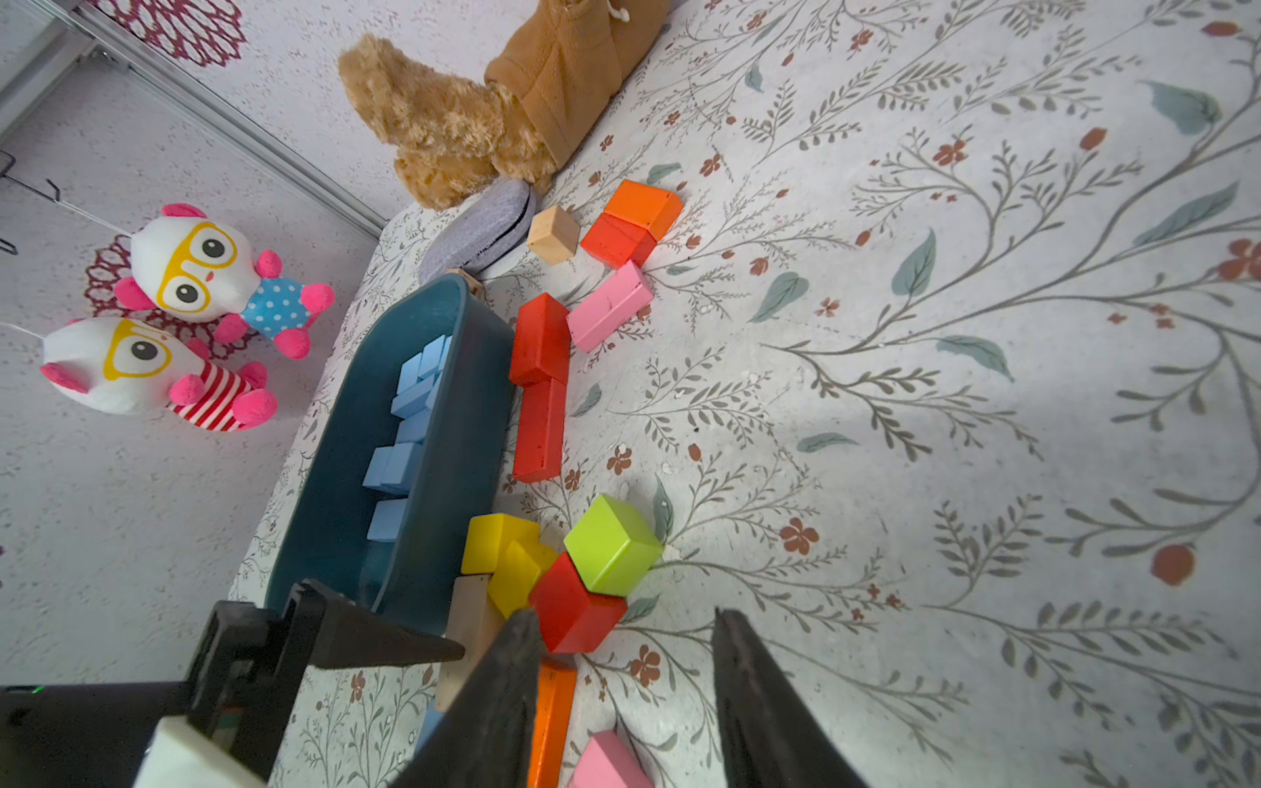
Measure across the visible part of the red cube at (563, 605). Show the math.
True size: about 4.0 cm
Endpoints: (536, 584), (604, 638)
Apparent size = sqrt((604 - 536)^2 + (638 - 584)^2) = 87 px
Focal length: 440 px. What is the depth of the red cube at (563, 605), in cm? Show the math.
Distance from the camera = focal length * true size / apparent size = 440 * 4.0 / 87 = 20.2 cm
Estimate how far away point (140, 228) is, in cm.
56.2
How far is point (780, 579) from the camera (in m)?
0.182
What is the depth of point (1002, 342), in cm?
16.8
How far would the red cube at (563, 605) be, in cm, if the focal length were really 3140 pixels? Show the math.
Distance from the camera = focal length * true size / apparent size = 3140 * 4.0 / 87 = 144.4 cm
